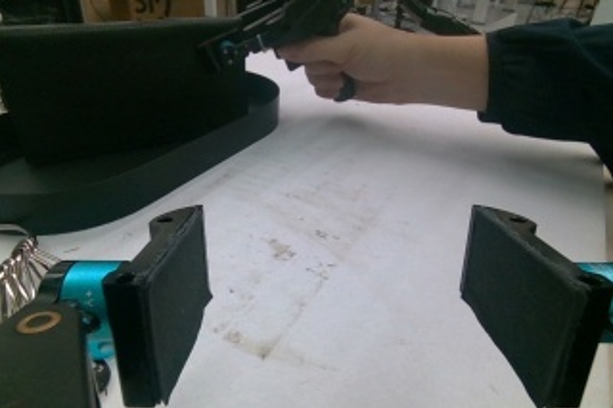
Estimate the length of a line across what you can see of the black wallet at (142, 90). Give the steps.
True size ~ 18.4 cm
Opposite edges: (3, 97), (244, 85)
Size in pixels = sqrt((244 - 3)**2 + (97 - 85)**2) = 241 px
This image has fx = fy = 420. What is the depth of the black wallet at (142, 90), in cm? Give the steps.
Depth = focal length * true size / size in pixels = 420 * 18.4 / 241 = 32.1 cm
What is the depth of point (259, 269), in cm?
24.1
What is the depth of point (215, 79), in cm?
36.1
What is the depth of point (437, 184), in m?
0.329
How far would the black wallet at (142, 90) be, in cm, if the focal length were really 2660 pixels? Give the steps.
Depth = focal length * true size / size in pixels = 2660 * 18.4 / 241 = 203.1 cm
